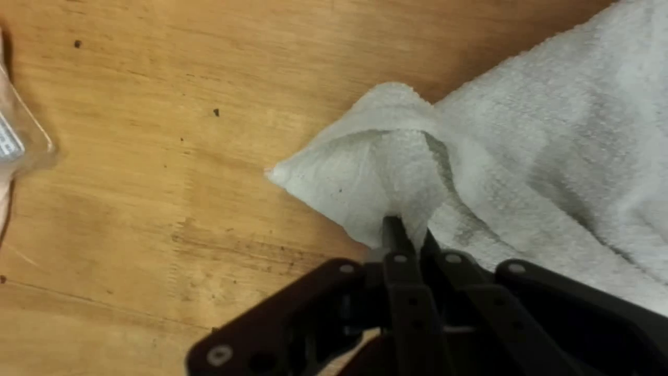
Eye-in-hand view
What distance is the surface at (397, 347) from the camera at, in centimetres? Roughly is fine. Return JSON. -> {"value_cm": 8}
Give me the depth of the surface at (458, 149). [centimetres] Roughly is fine. Return JSON. -> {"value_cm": 18}
Work out how far the surface at (195, 254) is from the camera's viewpoint. [centimetres] Roughly is fine. Return JSON. -> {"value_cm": 25}
Is it the surface at (18, 269) or the surface at (286, 80) that's farther from the camera? Return JSON. -> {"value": "surface at (18, 269)"}
How far into the scene is the surface at (119, 164), counting from the camera, in centimetres? Roughly is fine. Return JSON. -> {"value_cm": 24}
depth from camera for the surface at (242, 228)
[centimetres] Roughly is fine. Return JSON. -> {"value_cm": 24}
